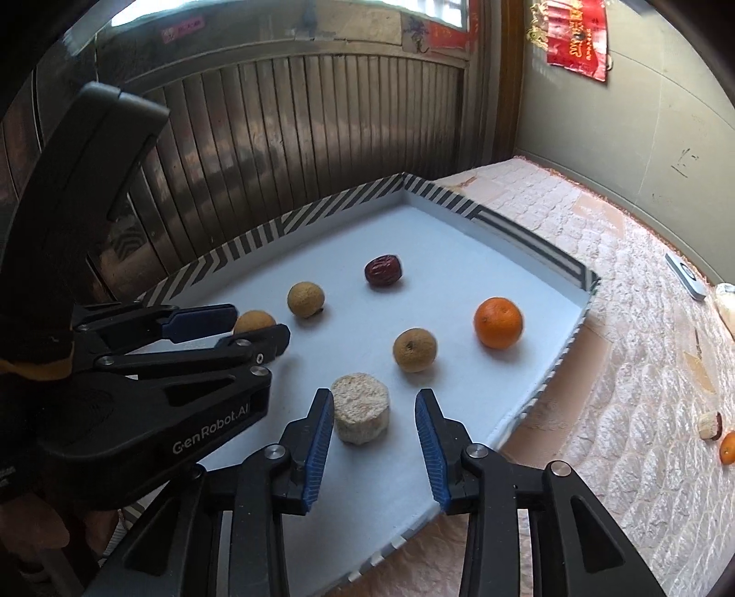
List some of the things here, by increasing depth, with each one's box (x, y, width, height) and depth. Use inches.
1. beige cylindrical object: [331, 373, 59, 72]; 4.9 in
2. brown longan fruit: [393, 328, 45, 45]; 5.7 in
3. small orange fruit: [474, 297, 50, 52]; 5.9 in
4. brown longan fruit: [287, 282, 38, 37]; 6.9 in
5. dried red date: [365, 255, 37, 32]; 7.7 in
6. white shallow tray: [143, 175, 455, 422]; 8.6 in

